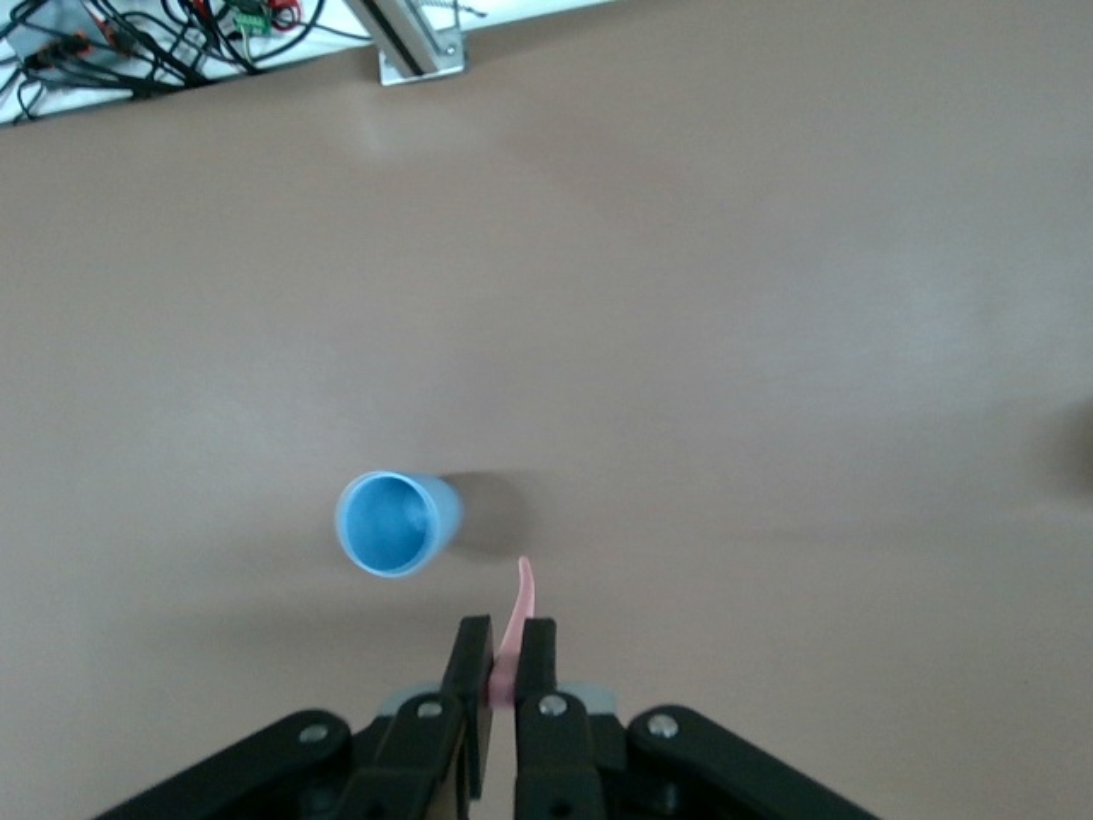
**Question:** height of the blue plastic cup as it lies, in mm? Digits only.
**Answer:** 101

